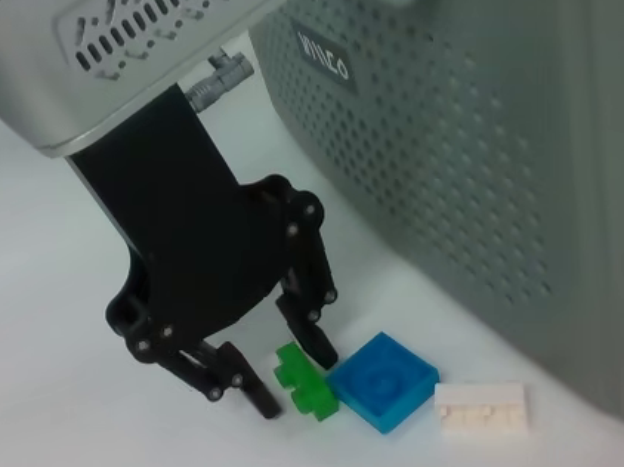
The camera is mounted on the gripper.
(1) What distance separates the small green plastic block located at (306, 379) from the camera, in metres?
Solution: Somewhere near 0.354 metres.
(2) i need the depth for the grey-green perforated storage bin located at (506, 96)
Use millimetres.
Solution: Depth: 257 millimetres.
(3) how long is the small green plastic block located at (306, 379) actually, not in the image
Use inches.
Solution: I'd put the small green plastic block located at (306, 379) at 1.4 inches.
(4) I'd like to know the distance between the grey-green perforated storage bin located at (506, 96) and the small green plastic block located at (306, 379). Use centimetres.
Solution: ~15.1 centimetres
